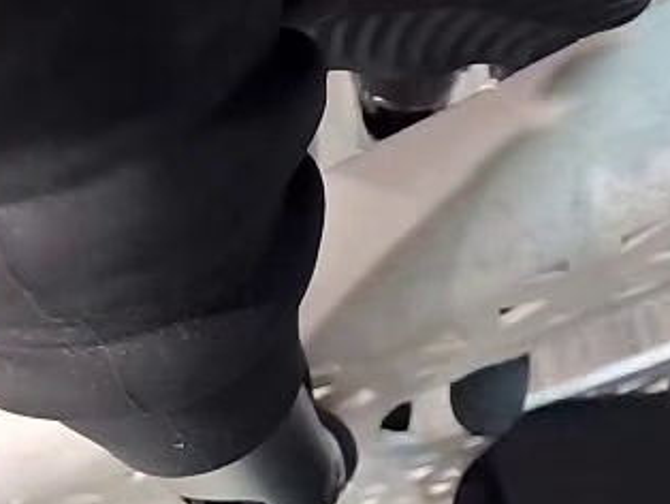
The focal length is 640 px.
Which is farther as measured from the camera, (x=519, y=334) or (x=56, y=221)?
(x=519, y=334)

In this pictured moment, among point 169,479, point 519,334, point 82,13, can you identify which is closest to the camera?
point 82,13

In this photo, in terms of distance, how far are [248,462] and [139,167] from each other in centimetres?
4.4

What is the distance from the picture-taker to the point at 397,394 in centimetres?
12.0

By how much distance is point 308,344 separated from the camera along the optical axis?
10.3 centimetres

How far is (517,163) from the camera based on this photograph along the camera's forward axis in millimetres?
93

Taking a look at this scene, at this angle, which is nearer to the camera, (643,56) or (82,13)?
(82,13)

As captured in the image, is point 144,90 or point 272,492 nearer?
point 144,90

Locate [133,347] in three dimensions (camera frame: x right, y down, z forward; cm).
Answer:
(-1.9, 0.9, 6.3)

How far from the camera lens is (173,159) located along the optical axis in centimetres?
5.1

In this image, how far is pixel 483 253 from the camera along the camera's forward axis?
0.10m

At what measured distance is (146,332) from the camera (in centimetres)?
6.2

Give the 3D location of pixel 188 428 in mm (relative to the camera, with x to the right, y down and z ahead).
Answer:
(-16, 19, 71)

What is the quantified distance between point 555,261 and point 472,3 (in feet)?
0.12

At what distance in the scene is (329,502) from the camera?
0.323 ft

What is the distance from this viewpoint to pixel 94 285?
0.06 metres

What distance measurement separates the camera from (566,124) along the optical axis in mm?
91

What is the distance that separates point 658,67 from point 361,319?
0.177ft

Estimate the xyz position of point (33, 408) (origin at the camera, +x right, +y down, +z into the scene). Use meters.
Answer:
(-0.031, 0.016, 0.068)

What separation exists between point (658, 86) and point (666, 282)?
0.128 feet

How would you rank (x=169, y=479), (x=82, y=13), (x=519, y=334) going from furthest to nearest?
(x=519, y=334), (x=169, y=479), (x=82, y=13)

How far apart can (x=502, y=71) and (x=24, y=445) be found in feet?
0.32
